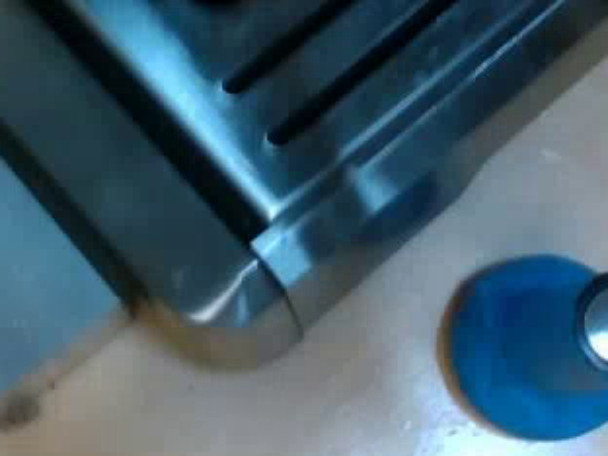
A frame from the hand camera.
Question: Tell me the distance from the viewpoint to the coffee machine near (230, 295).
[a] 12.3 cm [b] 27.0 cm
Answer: b

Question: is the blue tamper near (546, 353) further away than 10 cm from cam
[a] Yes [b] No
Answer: a

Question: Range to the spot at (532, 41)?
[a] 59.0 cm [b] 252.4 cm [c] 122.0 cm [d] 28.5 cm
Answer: d

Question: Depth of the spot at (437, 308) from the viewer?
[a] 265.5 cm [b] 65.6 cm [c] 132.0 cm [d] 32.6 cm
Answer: d

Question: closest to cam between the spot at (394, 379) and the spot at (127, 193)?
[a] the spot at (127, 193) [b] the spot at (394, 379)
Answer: a

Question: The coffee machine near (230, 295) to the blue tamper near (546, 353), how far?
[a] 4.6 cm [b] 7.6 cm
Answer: b

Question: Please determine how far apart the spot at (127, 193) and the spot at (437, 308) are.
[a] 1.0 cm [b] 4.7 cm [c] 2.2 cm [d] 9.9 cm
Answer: d

